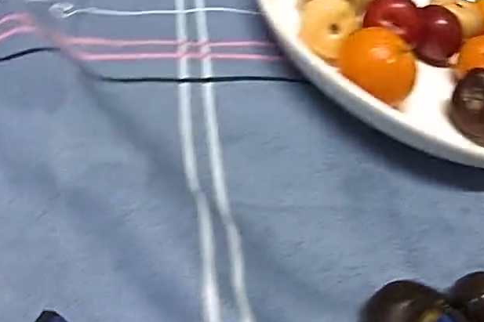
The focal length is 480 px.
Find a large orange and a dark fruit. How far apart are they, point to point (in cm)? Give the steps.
Large orange: pixel (376, 57), depth ≈ 24.2 cm
Dark fruit: pixel (482, 106), depth ≈ 25.6 cm
Difference in the image plane ≈ 7.2 cm
Depth difference = 25.6 - 24.2 = 1.4 cm
Straight-line distance = sqrt(difference in the image plane^2 + depth difference^2) = sqrt(7.2^2 + 1.4^2) = 7.3 cm
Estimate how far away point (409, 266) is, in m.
0.216
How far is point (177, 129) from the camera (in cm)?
24.5
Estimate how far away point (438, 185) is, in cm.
25.2
